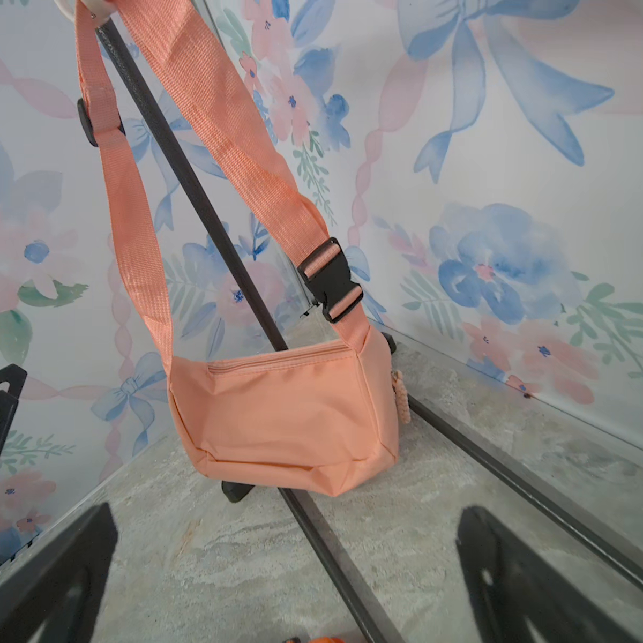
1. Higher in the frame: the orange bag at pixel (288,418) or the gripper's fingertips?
the orange bag at pixel (288,418)
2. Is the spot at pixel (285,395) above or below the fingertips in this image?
above
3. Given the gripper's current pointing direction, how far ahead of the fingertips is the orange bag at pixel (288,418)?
roughly 0.259 m
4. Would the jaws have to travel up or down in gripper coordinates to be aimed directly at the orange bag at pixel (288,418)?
down
